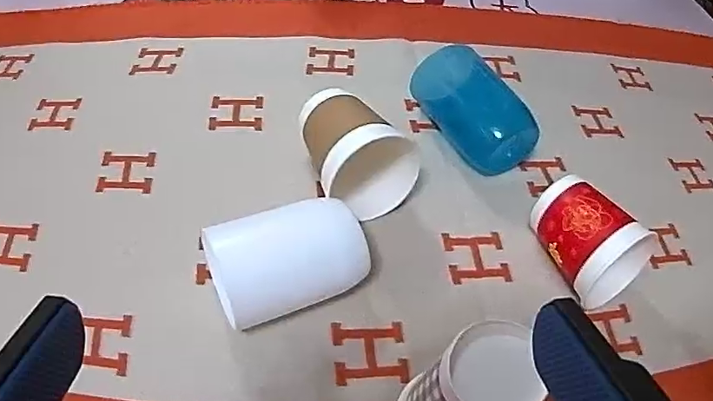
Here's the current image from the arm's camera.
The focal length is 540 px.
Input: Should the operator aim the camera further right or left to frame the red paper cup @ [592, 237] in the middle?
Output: right
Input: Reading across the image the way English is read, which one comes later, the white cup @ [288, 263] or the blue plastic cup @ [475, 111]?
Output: the blue plastic cup
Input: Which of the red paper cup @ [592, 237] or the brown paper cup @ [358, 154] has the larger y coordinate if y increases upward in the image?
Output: the brown paper cup
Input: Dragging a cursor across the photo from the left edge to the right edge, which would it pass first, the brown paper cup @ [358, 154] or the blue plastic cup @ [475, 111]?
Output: the brown paper cup
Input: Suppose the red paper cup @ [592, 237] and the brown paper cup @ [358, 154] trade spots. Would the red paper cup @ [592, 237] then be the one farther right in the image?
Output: no
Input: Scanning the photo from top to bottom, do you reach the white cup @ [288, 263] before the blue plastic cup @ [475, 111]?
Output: no
